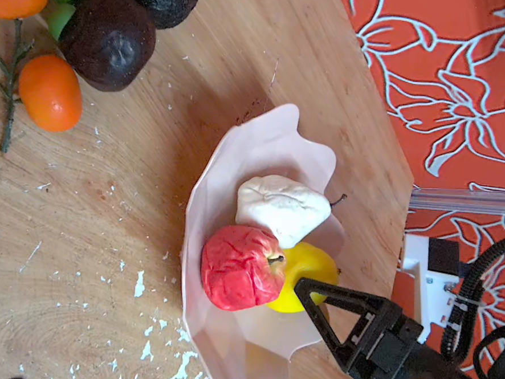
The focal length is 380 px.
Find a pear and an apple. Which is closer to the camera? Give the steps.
Pear: at (281, 208), depth: about 35.4 cm
Apple: at (238, 268), depth: about 31.7 cm
Compare the depths: 31.7 < 35.4
Closer to the camera: apple
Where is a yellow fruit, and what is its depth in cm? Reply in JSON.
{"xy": [309, 265], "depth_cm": 37.7}
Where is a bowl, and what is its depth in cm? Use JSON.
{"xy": [258, 146], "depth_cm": 38.2}
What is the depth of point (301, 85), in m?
0.50
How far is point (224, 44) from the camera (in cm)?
38.6
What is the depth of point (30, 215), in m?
0.25
